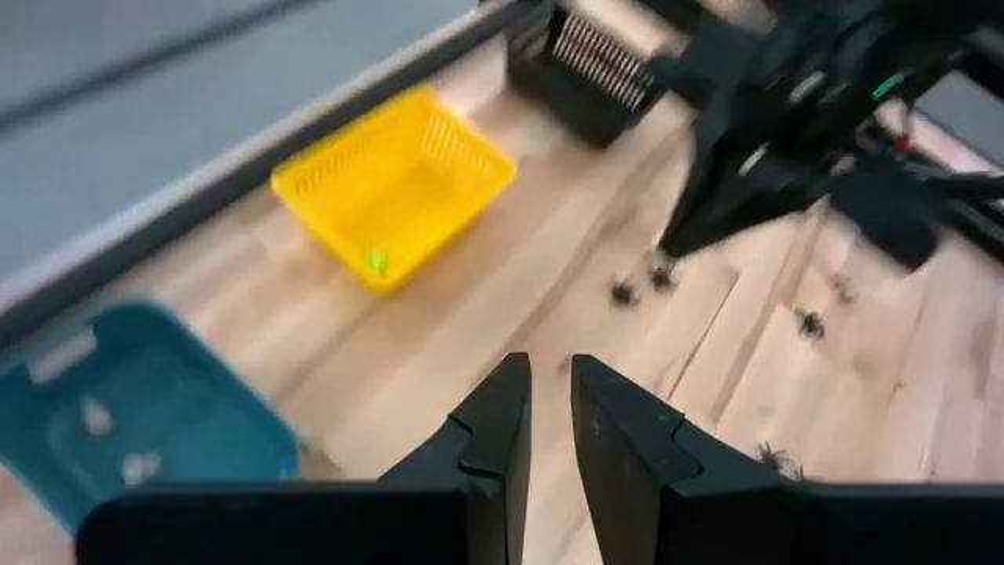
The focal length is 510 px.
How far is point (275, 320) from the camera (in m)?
0.36
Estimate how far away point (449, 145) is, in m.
0.43
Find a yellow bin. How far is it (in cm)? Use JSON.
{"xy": [396, 181], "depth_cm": 44.2}
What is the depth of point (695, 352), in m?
0.44
